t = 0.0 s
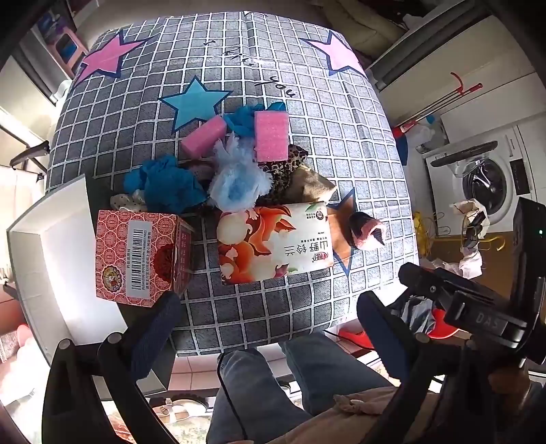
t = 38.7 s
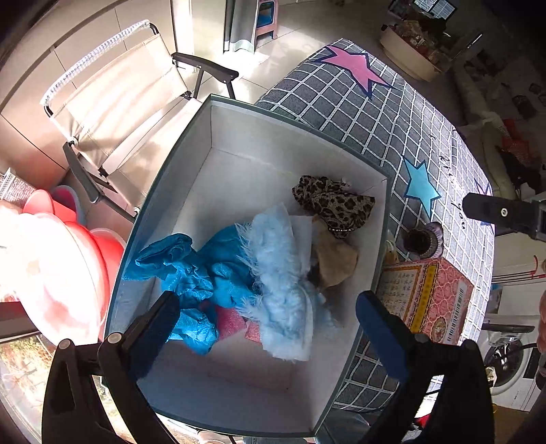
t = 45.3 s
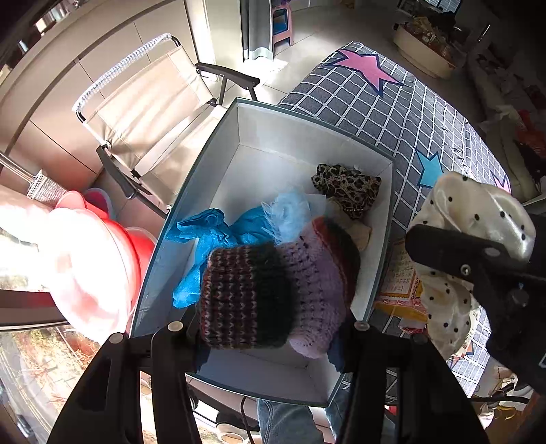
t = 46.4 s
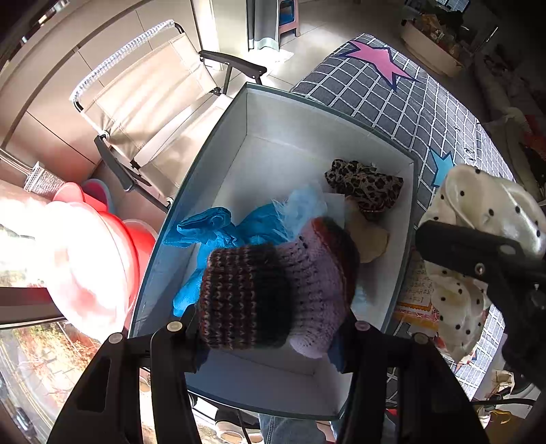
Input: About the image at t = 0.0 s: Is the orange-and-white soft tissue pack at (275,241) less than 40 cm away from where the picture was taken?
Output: Yes.
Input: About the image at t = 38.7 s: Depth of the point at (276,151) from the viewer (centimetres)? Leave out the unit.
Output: 22.8
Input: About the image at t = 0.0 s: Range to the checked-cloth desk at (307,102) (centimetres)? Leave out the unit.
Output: 35.4
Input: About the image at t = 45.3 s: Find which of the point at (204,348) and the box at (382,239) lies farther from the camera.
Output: box at (382,239)
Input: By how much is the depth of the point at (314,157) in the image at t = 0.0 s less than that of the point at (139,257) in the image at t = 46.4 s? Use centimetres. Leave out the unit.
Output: 17.1
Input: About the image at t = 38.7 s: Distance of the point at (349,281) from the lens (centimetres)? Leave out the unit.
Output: 20.3
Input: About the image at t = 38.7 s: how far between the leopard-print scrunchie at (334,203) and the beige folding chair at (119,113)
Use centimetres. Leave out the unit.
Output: 64.7
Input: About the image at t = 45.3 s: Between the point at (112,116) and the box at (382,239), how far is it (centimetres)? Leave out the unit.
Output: 72.4
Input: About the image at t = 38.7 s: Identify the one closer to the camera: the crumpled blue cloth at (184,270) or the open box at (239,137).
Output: crumpled blue cloth
